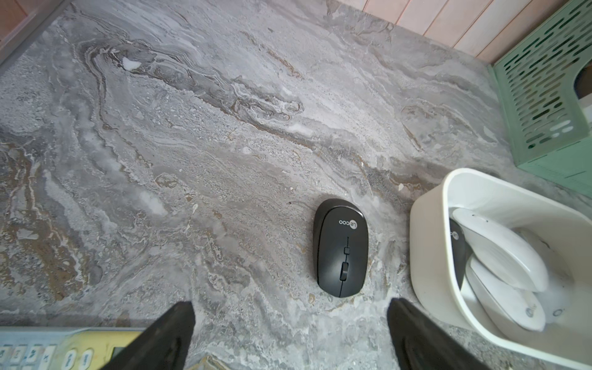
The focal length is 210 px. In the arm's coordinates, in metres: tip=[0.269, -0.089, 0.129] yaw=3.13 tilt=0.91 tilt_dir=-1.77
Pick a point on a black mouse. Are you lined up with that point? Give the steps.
Black mouse: pixel (340, 229)
Spot straight below the gripper: (262, 296)
Error right in the image ≈ 0.072 m
Error up in the image ≈ 0.058 m
Image right, in the arm's axes = (cos(yaw), sin(yaw)) = (cos(3.13), sin(3.13)) = (-1.000, 0.012)
Image up, in the arm's axes = (-sin(yaw), cos(yaw)) = (-0.012, -1.000)
Move = error right × image right + error up × image up = 0.072 × (-1.000, 0.012) + 0.058 × (-0.012, -1.000) = (-0.073, -0.057) m
New position = tip + move = (0.269, -0.089) + (-0.073, -0.057) = (0.196, -0.146) m
Length of the move = √((-0.073)² + (-0.057)²) = 0.093 m
Lined up (within 0.02 m)? 0.093 ≥ 0.02, so no
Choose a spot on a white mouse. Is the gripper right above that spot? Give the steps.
White mouse: pixel (508, 256)
Spot straight below the gripper: (262, 296)
Error right in the image ≈ 0.254 m
Error up in the image ≈ 0.035 m
Image right, in the arm's axes = (cos(yaw), sin(yaw)) = (cos(3.13), sin(3.13)) = (-1.000, 0.012)
Image up, in the arm's axes = (-sin(yaw), cos(yaw)) = (-0.012, -1.000)
Move = error right × image right + error up × image up = 0.254 × (-1.000, 0.012) + 0.035 × (-0.012, -1.000) = (-0.254, -0.032) m
New position = tip + move = (0.269, -0.089) + (-0.254, -0.032) = (0.015, -0.121) m
Length of the move = √((-0.254)² + (-0.032)²) = 0.256 m
Lined up (within 0.02 m)? 0.256 ≥ 0.02, so no
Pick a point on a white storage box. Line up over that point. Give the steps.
White storage box: pixel (469, 189)
Spot straight below the gripper: (262, 296)
Error right in the image ≈ 0.240 m
Error up in the image ≈ 0.109 m
Image right, in the arm's axes = (cos(yaw), sin(yaw)) = (cos(3.13), sin(3.13)) = (-1.000, 0.012)
Image up, in the arm's axes = (-sin(yaw), cos(yaw)) = (-0.012, -1.000)
Move = error right × image right + error up × image up = 0.240 × (-1.000, 0.012) + 0.109 × (-0.012, -1.000) = (-0.241, -0.106) m
New position = tip + move = (0.269, -0.089) + (-0.241, -0.106) = (0.028, -0.195) m
Length of the move = √((-0.241)² + (-0.106)²) = 0.263 m
Lined up to begin with (within 0.02 m)? 0.263 ≥ 0.02, so no
